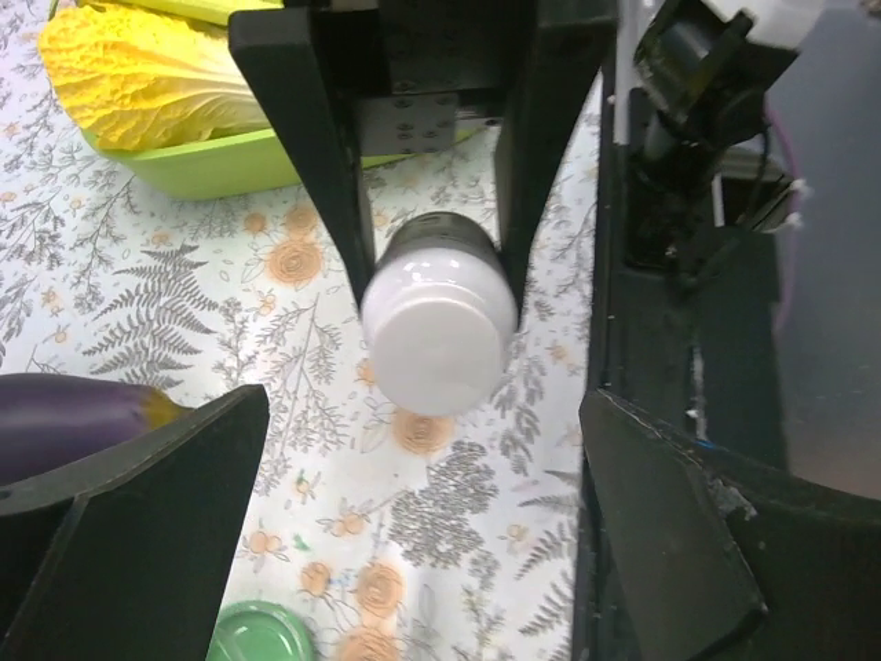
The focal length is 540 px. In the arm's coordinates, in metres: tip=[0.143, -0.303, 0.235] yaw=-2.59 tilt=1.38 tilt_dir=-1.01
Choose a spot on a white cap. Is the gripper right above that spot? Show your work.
White cap: at (438, 310)
Going straight down, the gripper lands at: (426, 416)
Offset right in the picture ≈ 0.004 m
Offset up in the picture ≈ 0.022 m
Picture right, in the arm's axes = (cos(yaw), sin(yaw)) = (cos(-2.59), sin(-2.59)) = (-0.852, -0.524)
Picture up, in the arm's axes = (-sin(yaw), cos(yaw)) = (0.524, -0.852)
Move = offset right × picture right + offset up × picture up = 0.004 × (-0.852, -0.524) + 0.022 × (0.524, -0.852) = (0.008, -0.021) m
New position = tip + move = (0.143, -0.303) + (0.008, -0.021) = (0.151, -0.324) m
Length of the move = √(0.008² + (-0.021)²) = 0.022 m
Lined up (within 0.02 m)? 0.022 ≥ 0.02, so no
